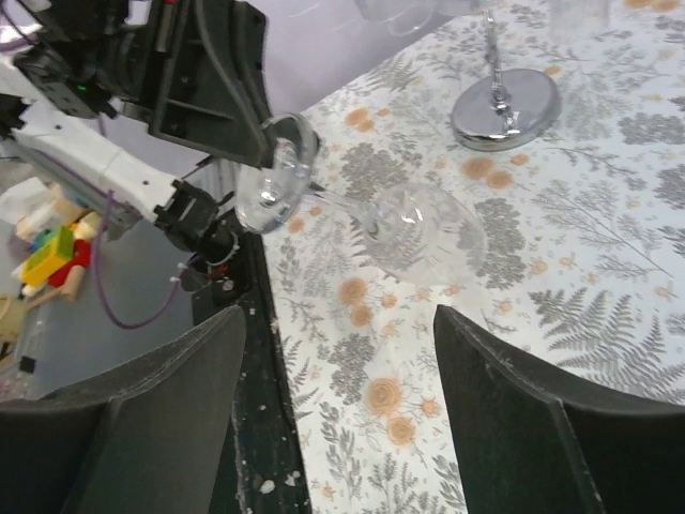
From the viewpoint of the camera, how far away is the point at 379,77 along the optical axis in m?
0.796

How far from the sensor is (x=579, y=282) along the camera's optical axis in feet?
1.408

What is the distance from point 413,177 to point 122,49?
0.427 meters

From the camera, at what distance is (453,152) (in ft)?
1.986

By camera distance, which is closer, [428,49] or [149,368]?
[149,368]

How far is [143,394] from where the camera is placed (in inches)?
2.95

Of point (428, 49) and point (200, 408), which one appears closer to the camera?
point (200, 408)

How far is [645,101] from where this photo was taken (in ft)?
1.669

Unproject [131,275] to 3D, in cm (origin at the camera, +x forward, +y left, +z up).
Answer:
(81.5, 41.3, -2.7)

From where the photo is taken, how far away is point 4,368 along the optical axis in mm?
801

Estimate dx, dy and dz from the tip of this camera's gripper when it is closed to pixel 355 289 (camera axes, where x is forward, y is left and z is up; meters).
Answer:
(0.402, -0.018, -0.017)

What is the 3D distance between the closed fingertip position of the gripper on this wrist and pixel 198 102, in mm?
184

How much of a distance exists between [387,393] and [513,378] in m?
0.392

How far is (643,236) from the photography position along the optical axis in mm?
425

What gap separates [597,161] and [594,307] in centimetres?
19.4

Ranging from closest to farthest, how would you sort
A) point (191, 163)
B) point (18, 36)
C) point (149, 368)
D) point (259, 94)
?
point (149, 368)
point (259, 94)
point (18, 36)
point (191, 163)

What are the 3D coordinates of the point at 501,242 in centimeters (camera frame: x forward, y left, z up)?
(49.3, -18.6, 2.3)

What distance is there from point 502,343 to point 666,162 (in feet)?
1.601

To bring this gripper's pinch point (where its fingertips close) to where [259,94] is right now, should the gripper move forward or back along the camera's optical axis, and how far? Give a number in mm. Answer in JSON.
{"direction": "forward", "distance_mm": 113}

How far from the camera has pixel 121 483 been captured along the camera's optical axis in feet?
0.222

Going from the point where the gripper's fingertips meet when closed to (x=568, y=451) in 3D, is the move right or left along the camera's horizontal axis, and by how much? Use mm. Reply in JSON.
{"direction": "right", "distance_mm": 34}

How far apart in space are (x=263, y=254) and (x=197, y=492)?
580 mm

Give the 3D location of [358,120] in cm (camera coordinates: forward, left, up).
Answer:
(75.1, -2.7, 25.2)

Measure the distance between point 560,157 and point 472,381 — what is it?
50.3 centimetres

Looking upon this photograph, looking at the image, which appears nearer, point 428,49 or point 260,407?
point 260,407

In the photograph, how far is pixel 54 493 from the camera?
5.6cm

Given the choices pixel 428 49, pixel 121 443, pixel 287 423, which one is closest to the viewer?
pixel 121 443
